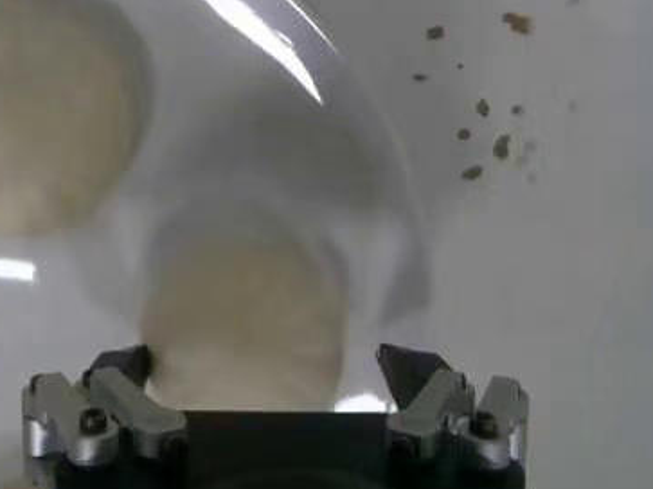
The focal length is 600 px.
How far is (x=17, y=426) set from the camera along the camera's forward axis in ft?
0.734

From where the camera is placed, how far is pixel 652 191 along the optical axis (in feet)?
1.040

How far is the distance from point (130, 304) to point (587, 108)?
0.229m

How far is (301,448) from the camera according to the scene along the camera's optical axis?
15.5cm

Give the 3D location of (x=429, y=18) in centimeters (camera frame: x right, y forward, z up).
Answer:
(4.4, 26.6, 9.9)

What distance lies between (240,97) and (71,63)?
0.211 ft

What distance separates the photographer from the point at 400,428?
16.1 centimetres

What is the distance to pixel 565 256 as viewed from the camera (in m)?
0.306

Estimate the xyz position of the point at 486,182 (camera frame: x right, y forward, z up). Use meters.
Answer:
(0.072, 0.286, 0.029)

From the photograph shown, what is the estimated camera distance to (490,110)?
0.925 feet

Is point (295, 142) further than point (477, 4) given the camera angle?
No

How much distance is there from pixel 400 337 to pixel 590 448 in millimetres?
131

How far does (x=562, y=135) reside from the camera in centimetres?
29.6

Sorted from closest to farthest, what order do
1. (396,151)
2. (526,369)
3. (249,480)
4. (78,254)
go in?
(249,480), (78,254), (396,151), (526,369)

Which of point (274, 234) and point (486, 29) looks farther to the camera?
point (486, 29)

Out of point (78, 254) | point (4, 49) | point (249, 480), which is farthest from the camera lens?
point (78, 254)

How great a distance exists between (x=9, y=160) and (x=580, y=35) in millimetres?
258

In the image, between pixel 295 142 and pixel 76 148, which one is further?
pixel 295 142

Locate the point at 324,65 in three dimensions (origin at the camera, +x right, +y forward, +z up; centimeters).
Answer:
(-0.1, 22.8, 6.9)

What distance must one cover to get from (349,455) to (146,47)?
15.9 centimetres

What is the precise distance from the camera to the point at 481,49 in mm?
276

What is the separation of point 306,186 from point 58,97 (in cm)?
10.2

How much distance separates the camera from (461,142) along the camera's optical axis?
27.9 centimetres
